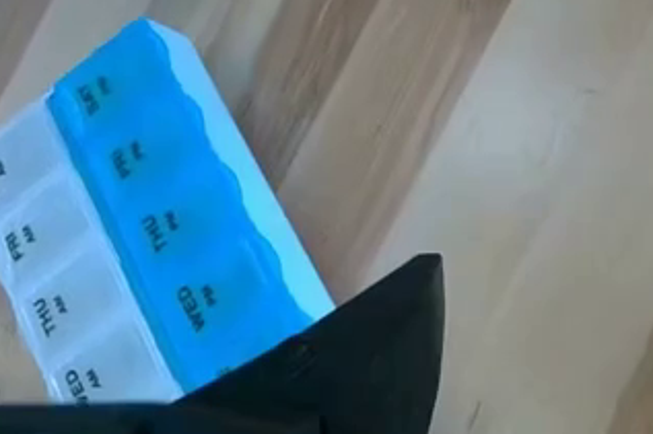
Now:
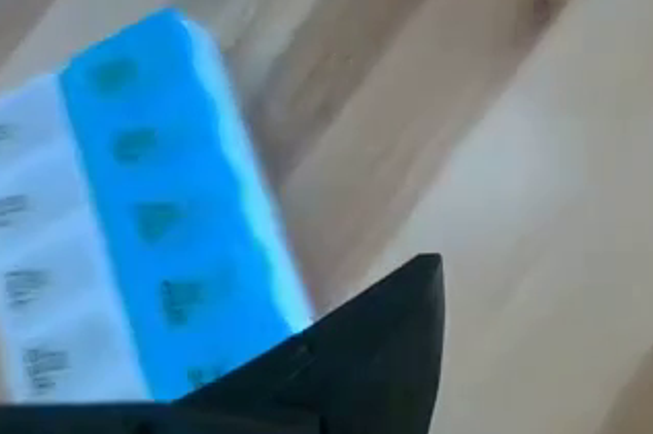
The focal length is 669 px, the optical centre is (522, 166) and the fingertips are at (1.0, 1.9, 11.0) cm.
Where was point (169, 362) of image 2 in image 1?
[198, 364]
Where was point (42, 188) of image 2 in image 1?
[49, 216]
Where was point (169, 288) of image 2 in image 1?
[188, 294]
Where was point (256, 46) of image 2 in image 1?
[235, 43]
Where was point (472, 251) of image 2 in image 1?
[480, 214]
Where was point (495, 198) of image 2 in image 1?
[495, 157]
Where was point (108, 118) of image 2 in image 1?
[99, 138]
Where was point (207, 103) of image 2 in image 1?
[192, 109]
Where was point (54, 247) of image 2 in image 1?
[70, 272]
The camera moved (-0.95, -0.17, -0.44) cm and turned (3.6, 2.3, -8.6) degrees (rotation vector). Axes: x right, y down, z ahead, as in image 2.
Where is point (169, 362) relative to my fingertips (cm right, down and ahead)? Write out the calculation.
Same point in image 1: (198, 364)
Lens distortion: small
Without the rotation = (198, 364) rotated by (-3.6, -2.3, 8.6) degrees = (127, 360)
Shift in x = 127 - 169 = -42 px
Pixels from centre = 127 - 522 = -395 px
Depth = (focal length * move right - pixels from centre * move ahead) / shift = (669 * (-0.95) - (-395) * (-0.44)) / (-42) = (-635.55 - 173.8) / (-42) = -809.35 / (-42) = 19.3 cm
Right of the camera = (x - centre x) * depth / focal length = (169 - 522) * 19.3 / 669 = -10.2 cm
Down from the camera = (y - centre y) * depth / focal length = (362 - 166) * 19.3 / 669 = 5.7 cm
From the fingertips = (right, down, depth) - fingertips = (-10.2, 5.7, 19.3) - (1.0, 1.9, 11.0) = (-11.2, 3.8, 8.3) cm
If I closed now, would that point be between the fingertips? no
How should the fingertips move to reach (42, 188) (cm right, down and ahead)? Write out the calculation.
Same point in image 1: (49, 216)
Lens distortion: small
Without the rotation = (49, 216) rotated by (-3.6, -2.3, 8.6) degrees = (0, 185)
Shift in x = 0 - 42 = -42 px
Pixels from centre = 0 - 522 = -522 px
Depth = (focal length * move right - pixels from centre * move ahead) / shift = (669 * (-0.95) - (-522) * (-0.44)) / (-42) = (-635.55 - 229.68) / (-42) = -865.23 / (-42) = 20.6 cm
Right of the camera ≈ -15.0 cm
Down from the camera ≈ 0.7 cm
From the fingertips = (right, down, depth) - fingertips = (-15.0, 0.7, 20.6) - (1.0, 1.9, 11.0) = (-16.0, -1.2, 9.6) cm
If I closed now, would that point be between the fingertips? no
